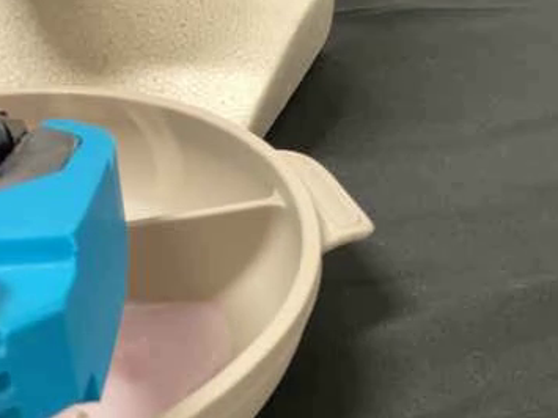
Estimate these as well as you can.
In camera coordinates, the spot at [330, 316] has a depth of 22.2 cm.
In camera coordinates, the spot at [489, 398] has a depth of 19.8 cm.
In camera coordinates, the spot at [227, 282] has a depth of 17.3 cm.
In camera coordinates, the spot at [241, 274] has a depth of 17.1 cm.
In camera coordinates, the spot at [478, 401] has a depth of 19.7 cm.
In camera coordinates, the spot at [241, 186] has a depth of 17.8 cm.
